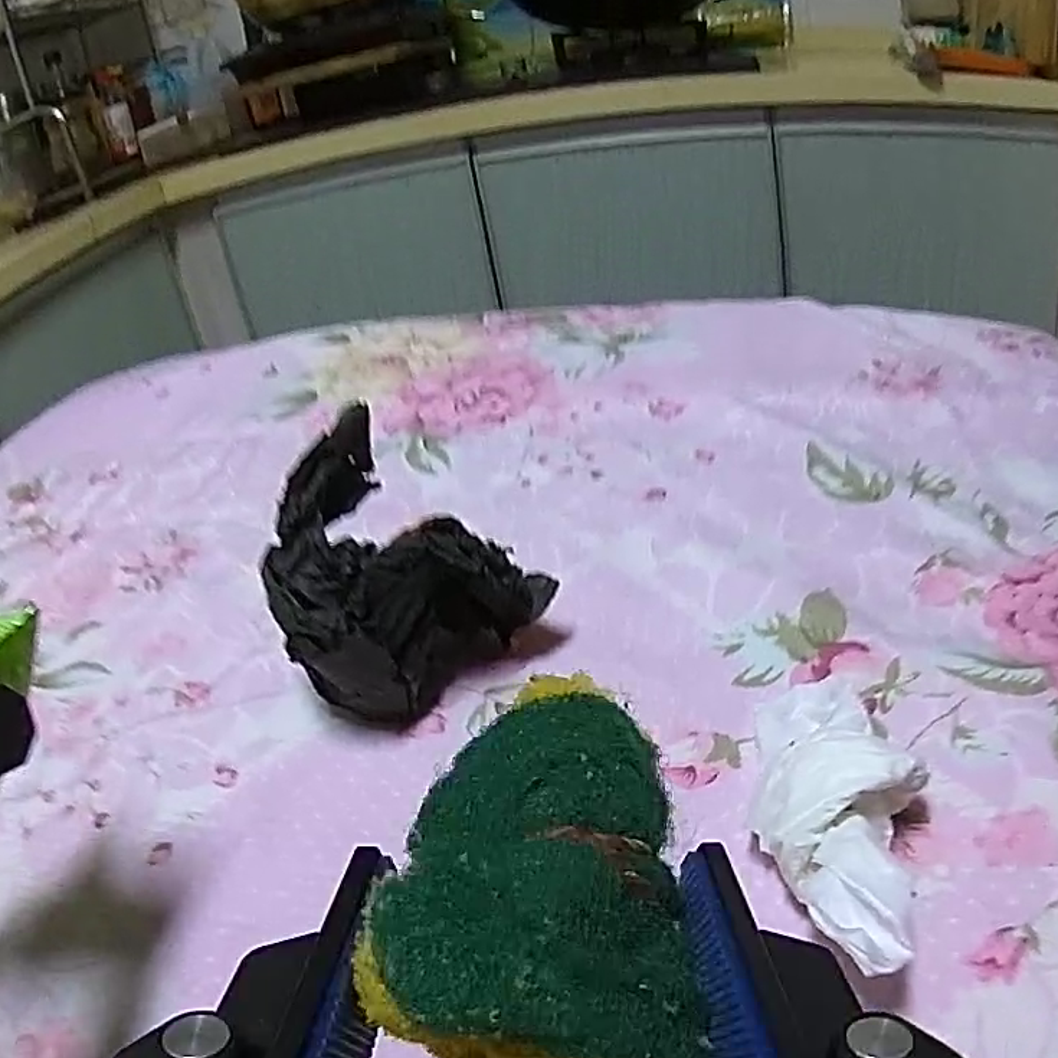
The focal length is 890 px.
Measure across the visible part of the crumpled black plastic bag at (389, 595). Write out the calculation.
Real size ≈ 7.9 cm
Edge pixels: (280, 494), (468, 668)
Size in the image = √((468 − 280)² + (668 − 494)²) = 256 px
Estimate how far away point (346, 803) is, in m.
0.241
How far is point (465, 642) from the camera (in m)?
0.277
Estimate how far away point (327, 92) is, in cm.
109.0
